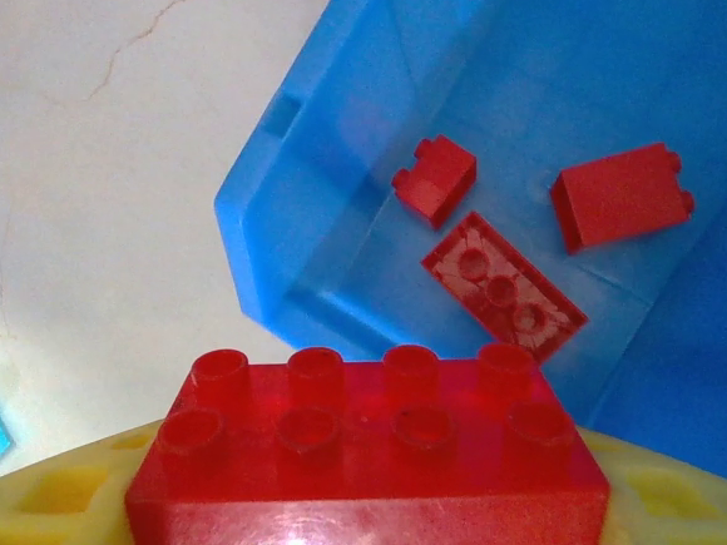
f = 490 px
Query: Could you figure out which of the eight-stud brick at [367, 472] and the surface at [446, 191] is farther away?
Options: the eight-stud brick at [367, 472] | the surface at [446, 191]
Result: the surface at [446, 191]
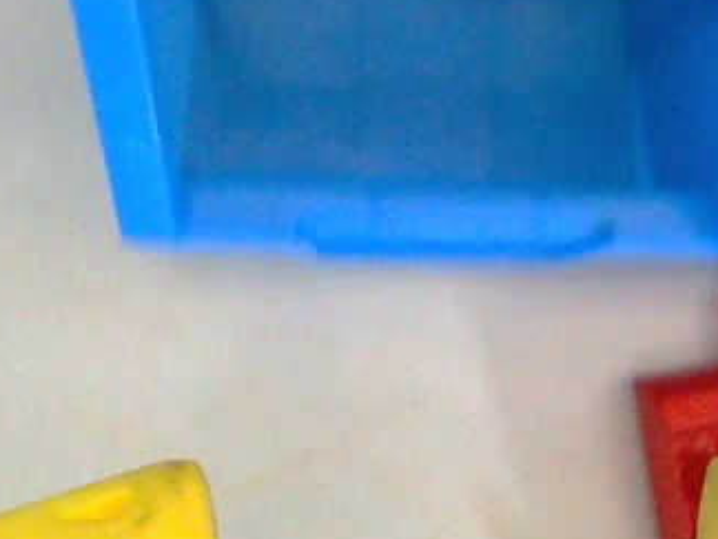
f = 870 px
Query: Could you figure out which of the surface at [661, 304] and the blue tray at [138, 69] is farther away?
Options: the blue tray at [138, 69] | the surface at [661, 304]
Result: the surface at [661, 304]
